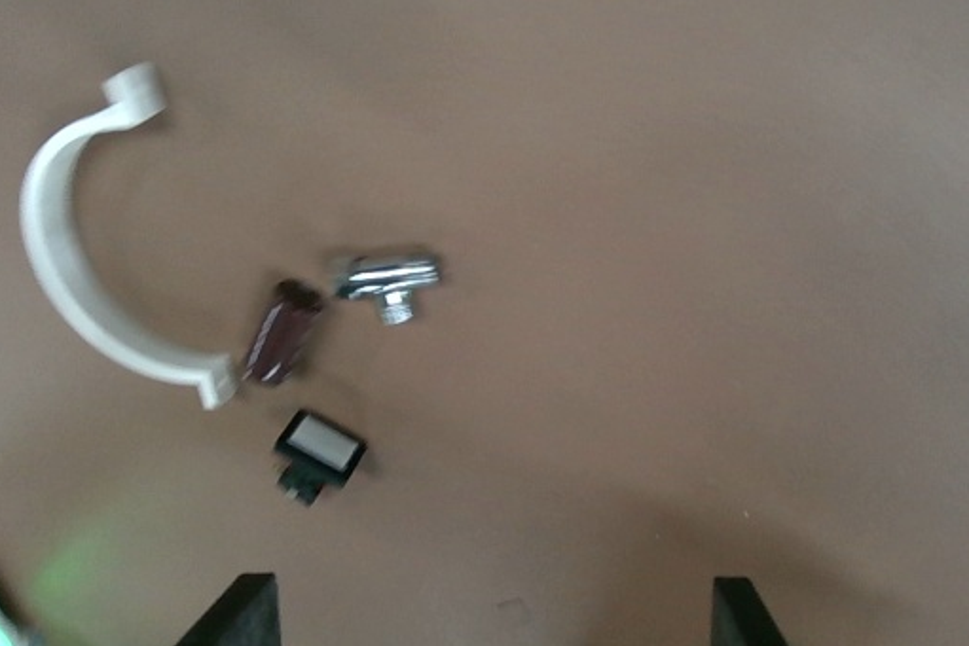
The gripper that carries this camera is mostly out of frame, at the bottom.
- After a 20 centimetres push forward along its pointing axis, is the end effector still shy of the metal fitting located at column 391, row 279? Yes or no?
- Yes.
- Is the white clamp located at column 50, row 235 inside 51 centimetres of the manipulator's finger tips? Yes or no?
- Yes.
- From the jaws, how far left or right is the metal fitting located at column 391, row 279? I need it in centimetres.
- Left: 7.2 centimetres.
